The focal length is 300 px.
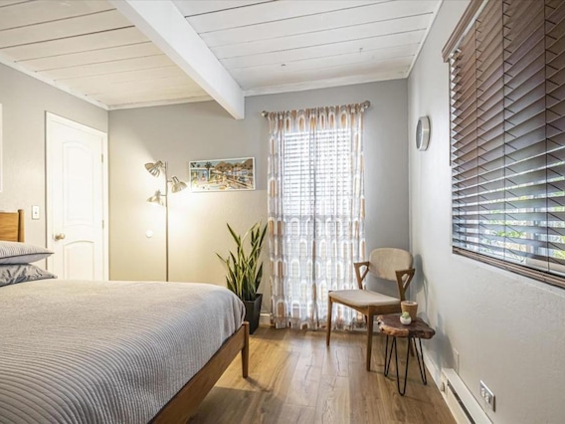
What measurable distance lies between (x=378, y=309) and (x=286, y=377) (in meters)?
0.82

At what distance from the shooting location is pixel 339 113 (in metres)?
2.98

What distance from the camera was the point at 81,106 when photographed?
3182 mm

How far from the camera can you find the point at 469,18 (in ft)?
4.89

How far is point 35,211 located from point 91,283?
1.27 m

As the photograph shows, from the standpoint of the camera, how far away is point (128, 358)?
103cm

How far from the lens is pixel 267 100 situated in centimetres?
320

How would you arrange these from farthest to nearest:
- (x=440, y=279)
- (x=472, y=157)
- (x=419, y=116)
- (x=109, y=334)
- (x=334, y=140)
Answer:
(x=334, y=140) → (x=419, y=116) → (x=440, y=279) → (x=472, y=157) → (x=109, y=334)

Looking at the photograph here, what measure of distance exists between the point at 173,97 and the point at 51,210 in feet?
5.51

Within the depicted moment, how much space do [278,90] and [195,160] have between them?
1.17 meters

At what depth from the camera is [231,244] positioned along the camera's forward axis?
3254 millimetres

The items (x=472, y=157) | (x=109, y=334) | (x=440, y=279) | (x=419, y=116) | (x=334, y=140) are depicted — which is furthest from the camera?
(x=334, y=140)

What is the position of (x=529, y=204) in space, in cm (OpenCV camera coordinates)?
(85, -3, 108)

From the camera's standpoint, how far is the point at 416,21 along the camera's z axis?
2.14 metres

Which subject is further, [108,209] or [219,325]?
[108,209]

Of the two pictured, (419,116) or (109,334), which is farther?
(419,116)

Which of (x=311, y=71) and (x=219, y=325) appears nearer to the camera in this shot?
(x=219, y=325)

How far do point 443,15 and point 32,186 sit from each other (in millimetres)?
3466

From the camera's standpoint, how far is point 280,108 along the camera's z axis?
317 cm

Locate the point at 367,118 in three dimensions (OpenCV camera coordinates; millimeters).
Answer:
(826, -908, 2997)

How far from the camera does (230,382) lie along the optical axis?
80.4 inches

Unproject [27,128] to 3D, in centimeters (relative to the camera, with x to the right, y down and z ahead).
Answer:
(-225, -73, 261)

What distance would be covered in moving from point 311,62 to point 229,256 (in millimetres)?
2053
